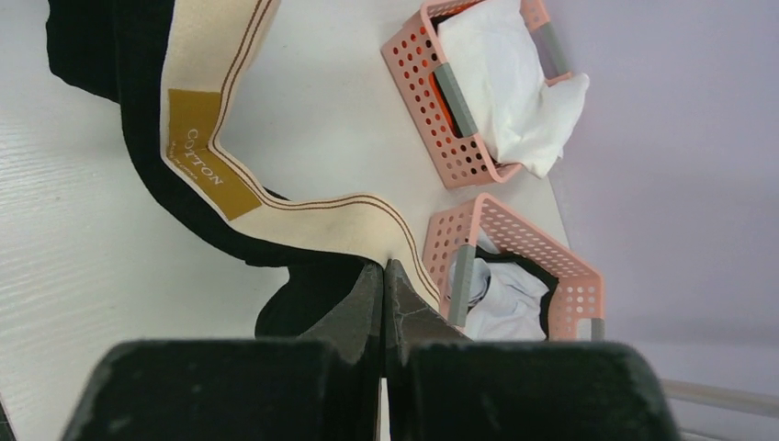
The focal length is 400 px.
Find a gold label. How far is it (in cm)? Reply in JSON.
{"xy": [207, 169], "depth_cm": 15.3}
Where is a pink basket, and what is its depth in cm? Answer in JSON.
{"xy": [514, 234], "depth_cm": 49.6}
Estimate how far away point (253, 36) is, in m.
0.158
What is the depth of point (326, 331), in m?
0.082
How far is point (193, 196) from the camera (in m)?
0.144
